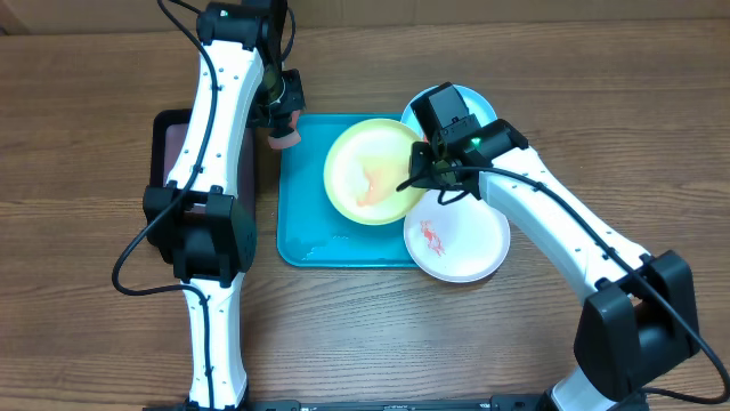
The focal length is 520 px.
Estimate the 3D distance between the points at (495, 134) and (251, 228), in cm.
29.6
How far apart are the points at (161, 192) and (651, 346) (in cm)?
48.4
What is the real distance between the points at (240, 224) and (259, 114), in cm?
25.7
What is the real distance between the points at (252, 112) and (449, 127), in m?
0.300
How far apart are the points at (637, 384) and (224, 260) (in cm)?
42.2
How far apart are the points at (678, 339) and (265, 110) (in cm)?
57.1
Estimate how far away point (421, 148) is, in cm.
75.3
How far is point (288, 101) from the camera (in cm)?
76.3
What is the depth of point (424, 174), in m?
0.753
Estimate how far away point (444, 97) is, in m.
0.630
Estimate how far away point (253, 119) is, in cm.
75.7
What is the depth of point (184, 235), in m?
0.573
